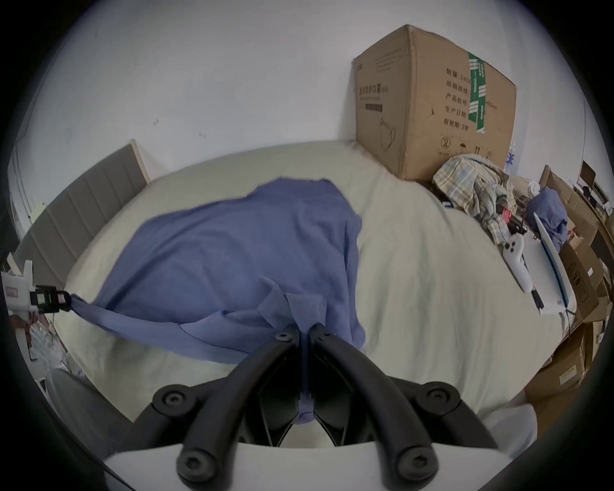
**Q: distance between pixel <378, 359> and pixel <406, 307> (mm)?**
My estimate is 83 mm.

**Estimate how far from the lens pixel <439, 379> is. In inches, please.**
Around 5.4 in.

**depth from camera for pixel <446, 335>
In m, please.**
Roughly 0.174 m from the viewpoint.

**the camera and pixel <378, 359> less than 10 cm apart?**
no

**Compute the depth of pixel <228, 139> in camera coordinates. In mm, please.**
The depth is 906 mm.

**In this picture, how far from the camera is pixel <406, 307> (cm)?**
Depth: 21.6 cm.

